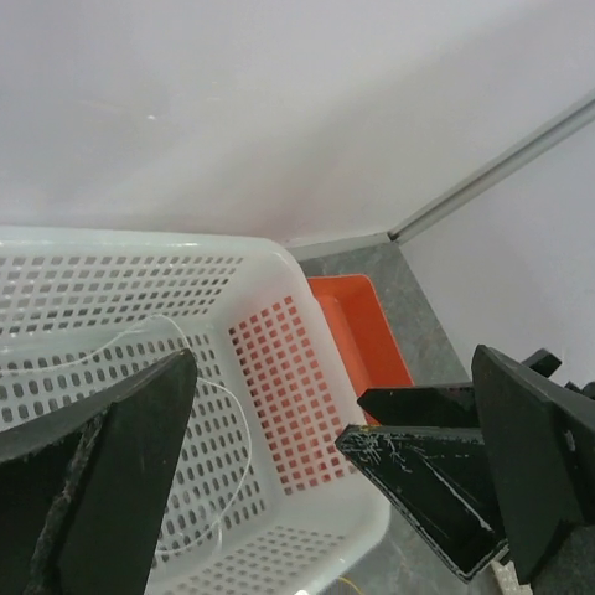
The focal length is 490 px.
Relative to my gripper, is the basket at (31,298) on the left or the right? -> Left
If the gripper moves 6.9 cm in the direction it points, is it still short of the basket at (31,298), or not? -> Yes
